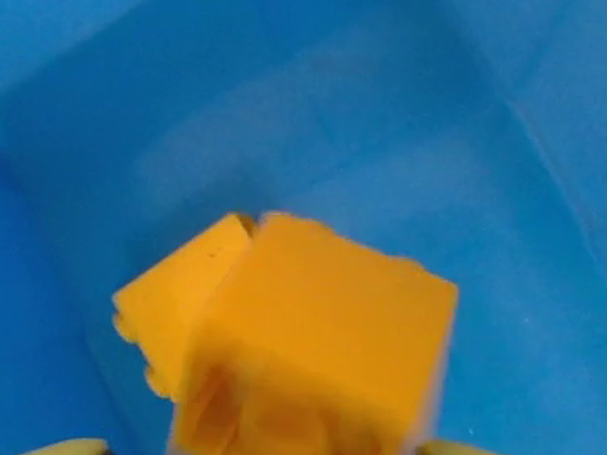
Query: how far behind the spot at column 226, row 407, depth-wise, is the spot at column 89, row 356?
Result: approx. 83 millimetres
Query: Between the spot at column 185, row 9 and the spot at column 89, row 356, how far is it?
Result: approx. 99 millimetres
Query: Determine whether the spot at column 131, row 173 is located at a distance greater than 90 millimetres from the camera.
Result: yes
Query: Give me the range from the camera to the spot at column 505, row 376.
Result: approx. 161 millimetres
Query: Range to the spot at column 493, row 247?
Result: approx. 162 millimetres
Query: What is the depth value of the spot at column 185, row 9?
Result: approx. 178 millimetres
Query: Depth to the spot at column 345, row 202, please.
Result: approx. 169 millimetres
